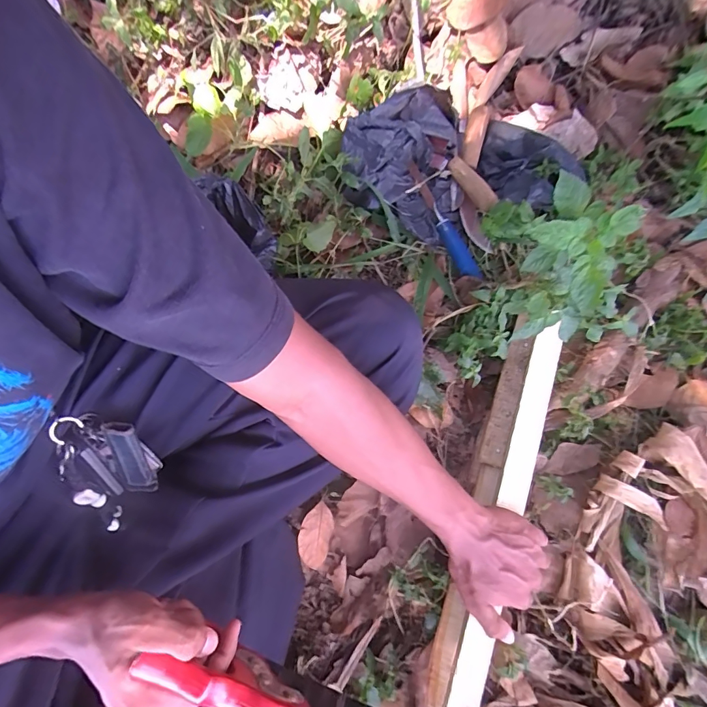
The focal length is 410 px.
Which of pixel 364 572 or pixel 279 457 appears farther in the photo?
pixel 364 572

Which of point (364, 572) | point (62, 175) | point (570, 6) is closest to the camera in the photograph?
point (62, 175)

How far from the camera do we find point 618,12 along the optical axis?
0.614 m

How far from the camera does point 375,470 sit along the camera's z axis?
0.335 m

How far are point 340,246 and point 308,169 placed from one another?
0.355 feet

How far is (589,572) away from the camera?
0.473 metres

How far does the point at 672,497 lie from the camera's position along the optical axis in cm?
48.2

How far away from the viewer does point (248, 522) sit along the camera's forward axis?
0.406 metres

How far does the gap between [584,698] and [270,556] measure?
385mm

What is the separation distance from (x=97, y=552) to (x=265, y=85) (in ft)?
1.982

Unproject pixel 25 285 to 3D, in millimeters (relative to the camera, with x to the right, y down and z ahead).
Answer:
(-178, -37, 225)

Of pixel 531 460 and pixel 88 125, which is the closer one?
pixel 88 125

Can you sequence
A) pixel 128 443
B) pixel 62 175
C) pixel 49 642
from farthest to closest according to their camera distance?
pixel 128 443, pixel 49 642, pixel 62 175

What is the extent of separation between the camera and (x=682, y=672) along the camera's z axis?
1.509 feet

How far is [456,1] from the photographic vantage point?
0.570 metres

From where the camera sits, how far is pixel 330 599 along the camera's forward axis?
1.664 feet

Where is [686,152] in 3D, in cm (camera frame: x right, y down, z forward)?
(43.4, -26.2, 53.9)

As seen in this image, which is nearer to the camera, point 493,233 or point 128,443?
point 128,443

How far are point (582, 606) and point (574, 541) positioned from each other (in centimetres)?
6.7

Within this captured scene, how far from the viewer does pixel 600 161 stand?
1.881 ft

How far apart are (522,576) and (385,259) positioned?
0.411m

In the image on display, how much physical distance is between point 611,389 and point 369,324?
0.396 m

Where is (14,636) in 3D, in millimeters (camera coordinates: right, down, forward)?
(-230, 193, 281)
